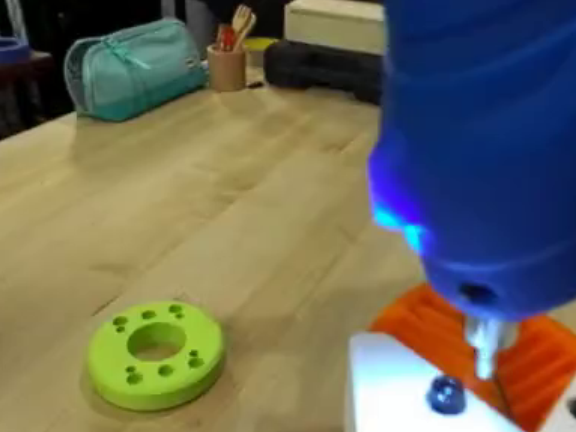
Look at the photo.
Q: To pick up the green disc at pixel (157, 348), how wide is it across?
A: roughly 0.085 m
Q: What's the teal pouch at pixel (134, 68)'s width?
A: roughly 0.111 m
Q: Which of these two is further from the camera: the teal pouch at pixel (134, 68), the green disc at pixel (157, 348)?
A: the teal pouch
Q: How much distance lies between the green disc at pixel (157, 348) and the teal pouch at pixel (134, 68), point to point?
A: roughly 0.476 m
